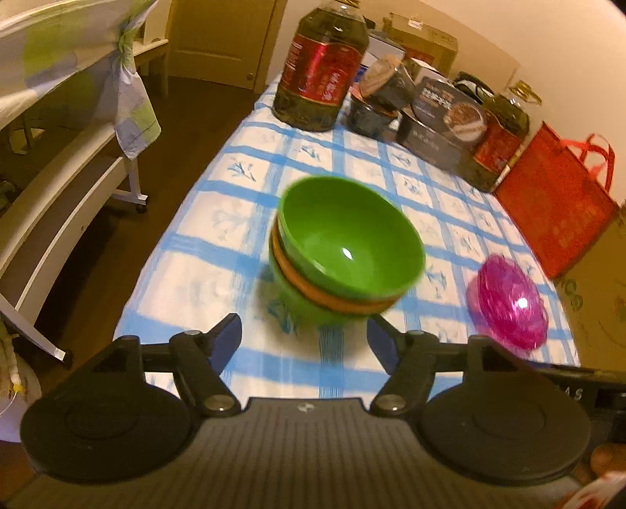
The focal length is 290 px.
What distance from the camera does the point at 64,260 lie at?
1.733 ft

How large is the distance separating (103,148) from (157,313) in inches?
27.67

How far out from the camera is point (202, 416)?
0.06 metres

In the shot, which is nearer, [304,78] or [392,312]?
[392,312]

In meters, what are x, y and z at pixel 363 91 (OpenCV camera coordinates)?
(0.143, -0.385, 0.636)

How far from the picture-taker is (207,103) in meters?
1.52

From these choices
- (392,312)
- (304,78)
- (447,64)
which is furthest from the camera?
(447,64)

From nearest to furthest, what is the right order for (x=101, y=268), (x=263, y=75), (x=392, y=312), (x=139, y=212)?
1. (x=392, y=312)
2. (x=101, y=268)
3. (x=139, y=212)
4. (x=263, y=75)

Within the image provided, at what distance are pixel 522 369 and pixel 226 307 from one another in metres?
0.28

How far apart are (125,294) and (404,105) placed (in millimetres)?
914

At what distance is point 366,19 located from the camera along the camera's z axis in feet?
4.16

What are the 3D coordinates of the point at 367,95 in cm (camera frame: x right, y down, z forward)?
(14.6, -35.4, 60.3)

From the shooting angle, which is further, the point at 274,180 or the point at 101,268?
the point at 101,268

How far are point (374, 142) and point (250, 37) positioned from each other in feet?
4.86

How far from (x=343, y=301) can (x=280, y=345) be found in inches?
3.86

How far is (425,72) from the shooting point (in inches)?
36.24

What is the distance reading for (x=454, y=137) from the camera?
2.069 feet

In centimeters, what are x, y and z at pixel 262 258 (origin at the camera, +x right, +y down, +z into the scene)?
(-5.2, 1.3, 35.3)

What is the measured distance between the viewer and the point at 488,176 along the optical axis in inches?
26.99

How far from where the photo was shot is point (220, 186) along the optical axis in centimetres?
41.2

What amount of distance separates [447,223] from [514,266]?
16.5 cm

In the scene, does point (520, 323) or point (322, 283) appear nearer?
point (322, 283)

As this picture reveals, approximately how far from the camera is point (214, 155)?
1229mm
